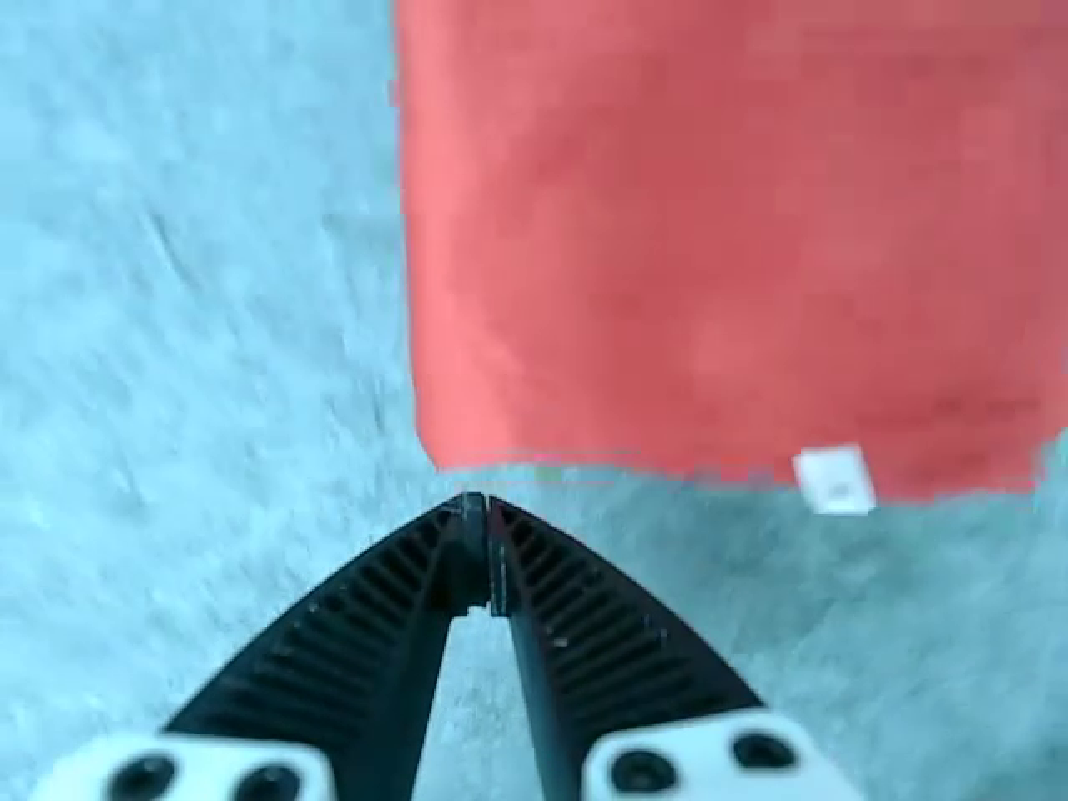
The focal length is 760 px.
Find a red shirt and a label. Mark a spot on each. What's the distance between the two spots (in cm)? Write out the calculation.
Red shirt: pixel (718, 236), depth ≈ 19.2 cm
Label: pixel (831, 479), depth ≈ 20.8 cm
Difference across the image ≈ 7.2 cm
Depth difference = 20.8 - 19.2 = 1.6 cm
Total distance = √(difference across the image² + depth difference²) = √(7.2² + 1.6²) = 7.4 cm
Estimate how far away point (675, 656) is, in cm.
9.1
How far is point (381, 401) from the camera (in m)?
0.206
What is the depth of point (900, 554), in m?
0.224
